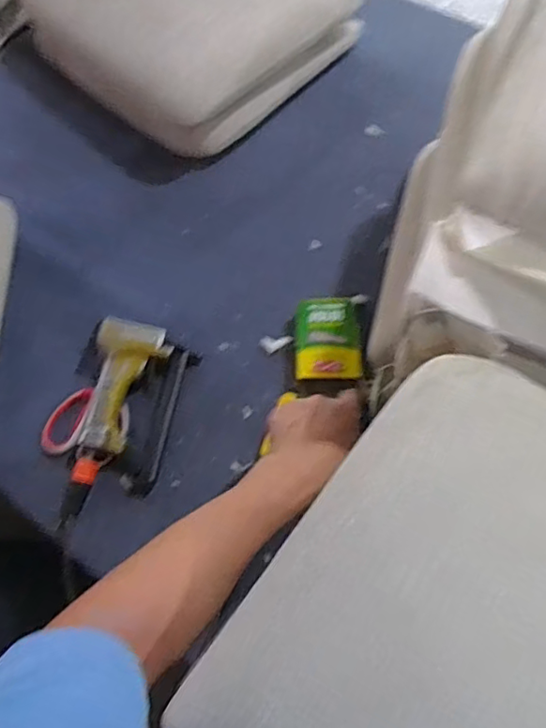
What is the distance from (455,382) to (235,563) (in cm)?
24.0

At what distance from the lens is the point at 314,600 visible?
1.353 ft

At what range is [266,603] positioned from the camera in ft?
1.397

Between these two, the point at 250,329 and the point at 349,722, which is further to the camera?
the point at 250,329

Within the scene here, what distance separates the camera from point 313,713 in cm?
38.6

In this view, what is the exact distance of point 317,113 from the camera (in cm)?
94.5

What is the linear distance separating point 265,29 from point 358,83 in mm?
192

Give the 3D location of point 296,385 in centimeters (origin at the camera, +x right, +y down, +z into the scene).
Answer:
(3.0, 2.7, 74.4)

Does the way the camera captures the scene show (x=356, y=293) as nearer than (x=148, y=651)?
No

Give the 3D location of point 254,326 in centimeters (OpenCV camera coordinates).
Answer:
(-2.5, -5.1, 78.6)

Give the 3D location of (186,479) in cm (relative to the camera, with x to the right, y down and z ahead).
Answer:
(-10.4, 13.9, 70.3)

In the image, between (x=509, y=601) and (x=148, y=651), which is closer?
(x=509, y=601)

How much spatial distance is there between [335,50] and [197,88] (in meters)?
0.267

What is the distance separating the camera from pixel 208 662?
0.423 m

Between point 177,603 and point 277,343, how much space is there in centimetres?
38.3

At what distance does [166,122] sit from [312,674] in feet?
2.494

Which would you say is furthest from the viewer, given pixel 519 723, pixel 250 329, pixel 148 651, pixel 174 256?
pixel 174 256

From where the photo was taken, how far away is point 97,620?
0.445 m

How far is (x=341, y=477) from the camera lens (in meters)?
0.459

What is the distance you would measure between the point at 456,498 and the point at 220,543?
0.200m

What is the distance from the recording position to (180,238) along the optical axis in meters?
0.879

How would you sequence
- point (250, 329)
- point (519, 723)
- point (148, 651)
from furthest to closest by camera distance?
1. point (250, 329)
2. point (148, 651)
3. point (519, 723)

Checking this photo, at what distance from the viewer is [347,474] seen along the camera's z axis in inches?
18.00
